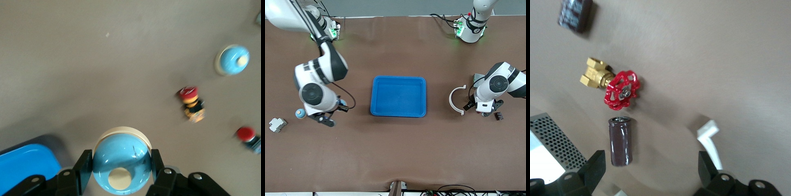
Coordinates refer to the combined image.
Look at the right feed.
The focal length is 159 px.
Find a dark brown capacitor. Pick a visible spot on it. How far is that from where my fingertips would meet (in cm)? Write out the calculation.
Where the fingertips would meet: pixel (652, 159), depth ≈ 16.4 cm
Dark brown capacitor: pixel (620, 141), depth ≈ 20.9 cm
Forward = object depth − fingertip depth = 20.9 − 16.4 = 4.5 cm
Right of the fingertips ≈ -4.3 cm
Down from the fingertips ≈ -0.7 cm
Distance = √(forward² + right² + down²) = √(4.5² + (-4.3)² + (-0.7)²) = 6.3 cm
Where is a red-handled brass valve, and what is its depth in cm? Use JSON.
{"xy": [622, 90], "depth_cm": 18.2}
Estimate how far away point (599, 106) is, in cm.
22.9
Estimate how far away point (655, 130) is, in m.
0.222
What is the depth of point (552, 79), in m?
0.234
